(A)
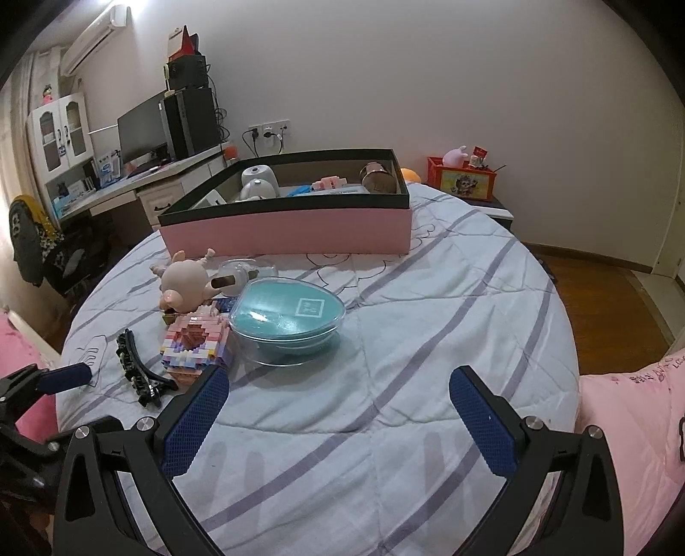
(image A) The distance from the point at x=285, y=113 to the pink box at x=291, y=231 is 131.1cm.
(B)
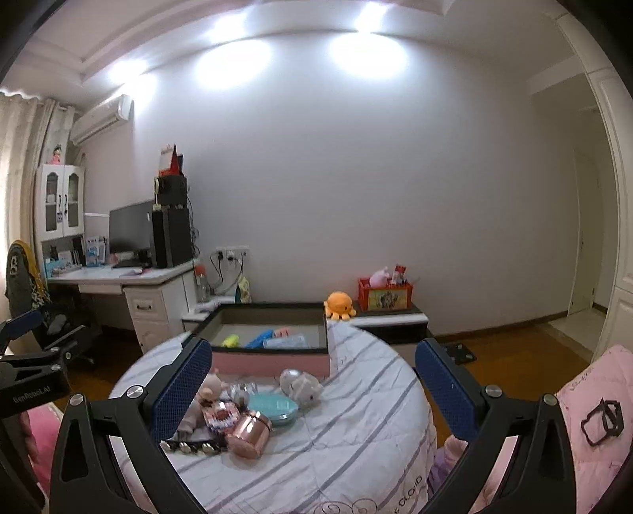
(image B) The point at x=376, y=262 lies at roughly 162.4cm from the camera.
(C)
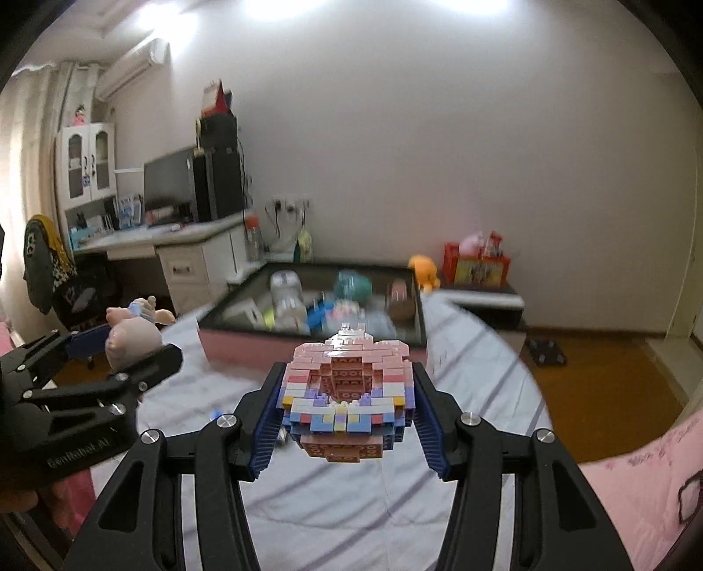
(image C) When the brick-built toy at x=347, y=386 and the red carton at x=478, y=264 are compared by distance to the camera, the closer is the brick-built toy.
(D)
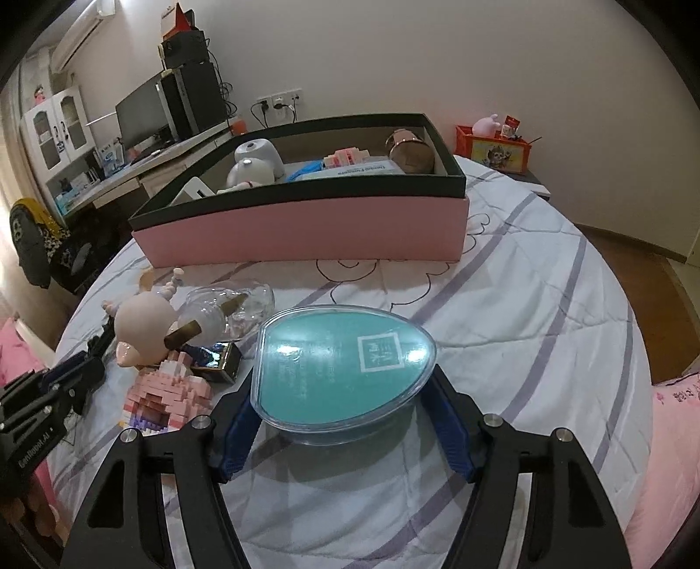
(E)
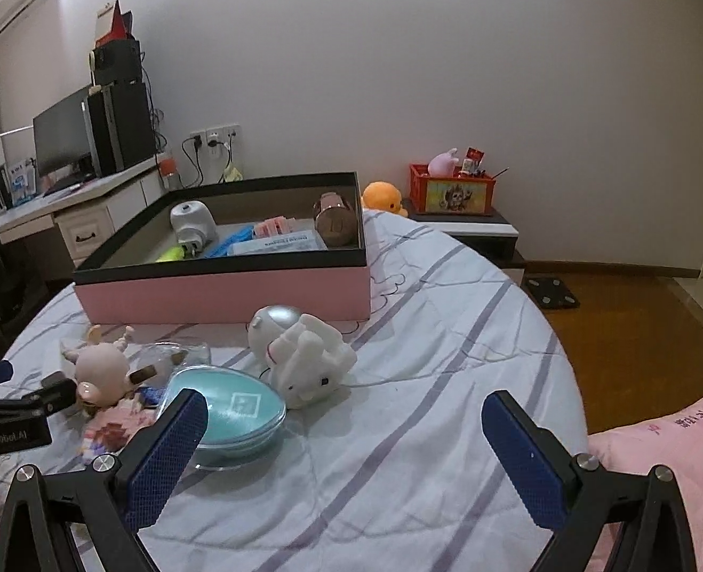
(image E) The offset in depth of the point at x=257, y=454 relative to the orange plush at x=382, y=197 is -101.1cm.
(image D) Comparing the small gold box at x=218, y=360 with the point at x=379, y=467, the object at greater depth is the small gold box at x=218, y=360.
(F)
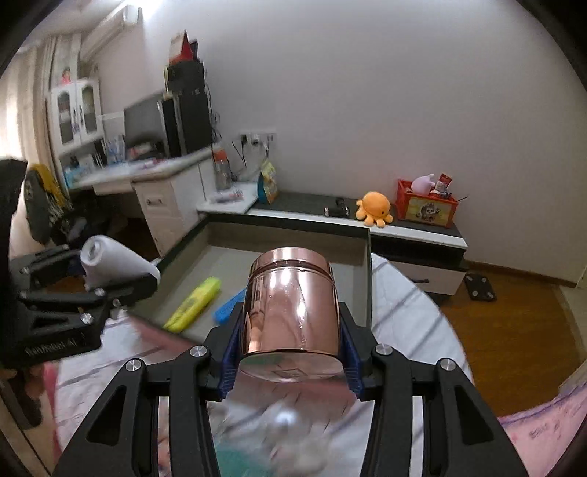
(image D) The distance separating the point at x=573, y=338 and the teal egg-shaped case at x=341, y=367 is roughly 13.3cm.
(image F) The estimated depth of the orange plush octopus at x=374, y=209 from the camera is 102.7cm.
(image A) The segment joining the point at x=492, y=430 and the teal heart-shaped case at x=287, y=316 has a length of 12.3cm.
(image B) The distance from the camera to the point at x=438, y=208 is 153.8cm.
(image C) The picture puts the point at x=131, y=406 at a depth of 8.6cm.
